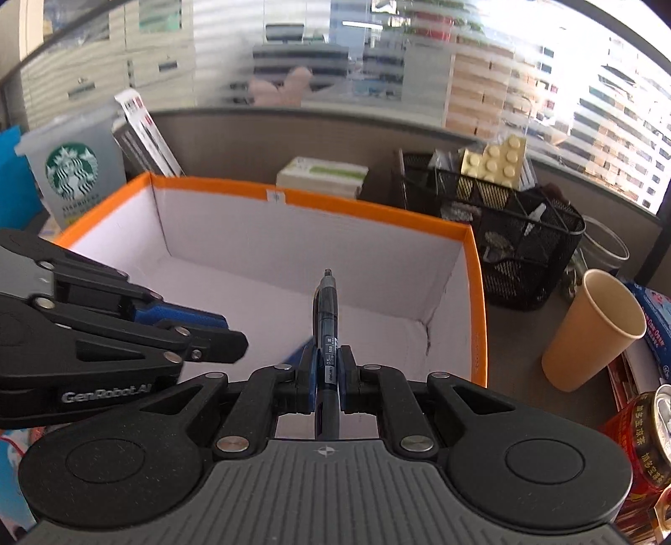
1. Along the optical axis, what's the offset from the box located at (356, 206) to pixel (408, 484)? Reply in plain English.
Close to -169 millimetres.
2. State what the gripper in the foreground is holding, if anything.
A dark pen
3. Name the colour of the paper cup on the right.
The paper cup is light brown.
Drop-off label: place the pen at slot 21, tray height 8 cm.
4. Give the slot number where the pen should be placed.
The pen should be placed at slot 21.
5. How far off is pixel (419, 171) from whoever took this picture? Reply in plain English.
Estimated at 283 millimetres.
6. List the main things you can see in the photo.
There is a robot gripper, a pen, an open box, a Starbucks-branded container, a black mesh basket, a paper cup and part of a second robot arm.
